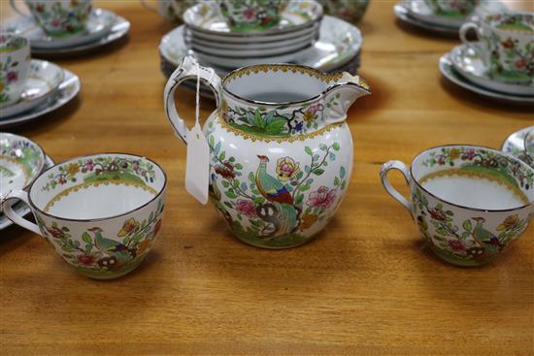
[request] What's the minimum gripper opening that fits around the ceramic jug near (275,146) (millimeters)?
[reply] 126 mm
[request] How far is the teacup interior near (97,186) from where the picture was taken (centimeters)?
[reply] 71.4 cm
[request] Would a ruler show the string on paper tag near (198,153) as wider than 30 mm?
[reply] no
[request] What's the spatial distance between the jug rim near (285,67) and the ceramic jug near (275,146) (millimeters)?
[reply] 75 mm
